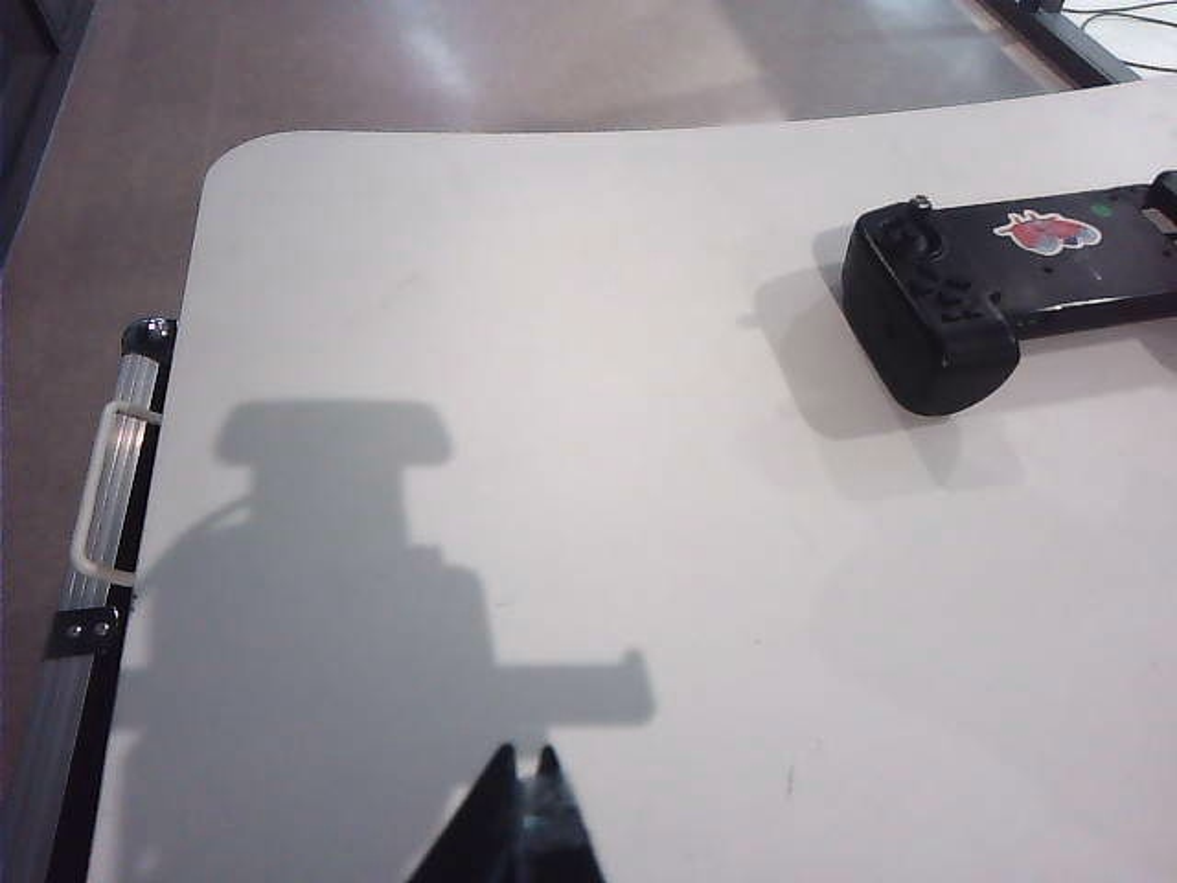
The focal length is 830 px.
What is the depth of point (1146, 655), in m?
0.301
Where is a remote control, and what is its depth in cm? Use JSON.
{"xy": [946, 286], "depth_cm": 36.2}
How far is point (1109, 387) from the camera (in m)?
0.383
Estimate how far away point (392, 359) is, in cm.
38.3
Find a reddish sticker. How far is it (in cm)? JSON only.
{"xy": [1043, 234], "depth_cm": 40.5}
